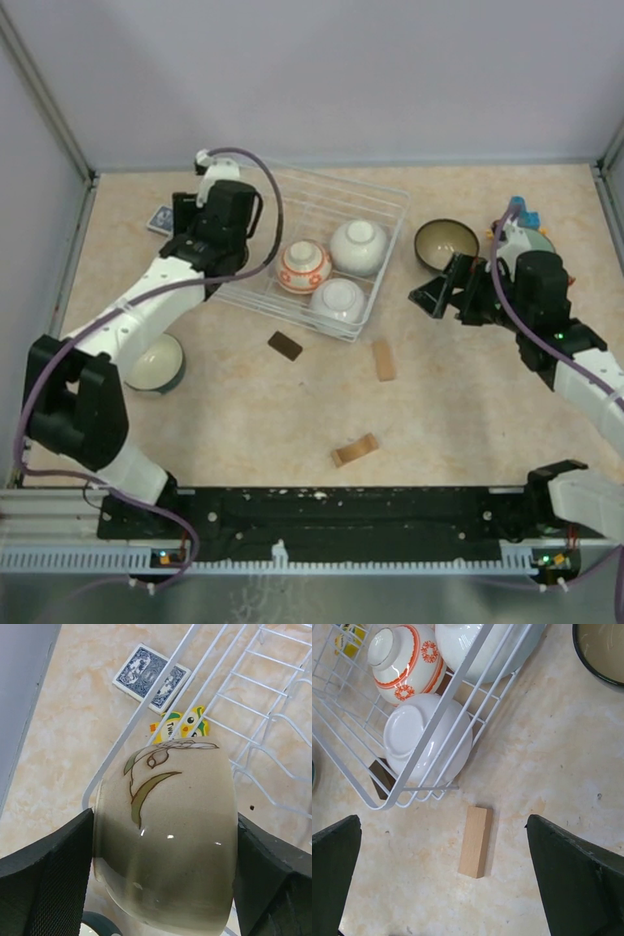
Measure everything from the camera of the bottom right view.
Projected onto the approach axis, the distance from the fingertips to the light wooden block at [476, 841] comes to 7 cm.
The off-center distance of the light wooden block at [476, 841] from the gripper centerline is 3 cm right.
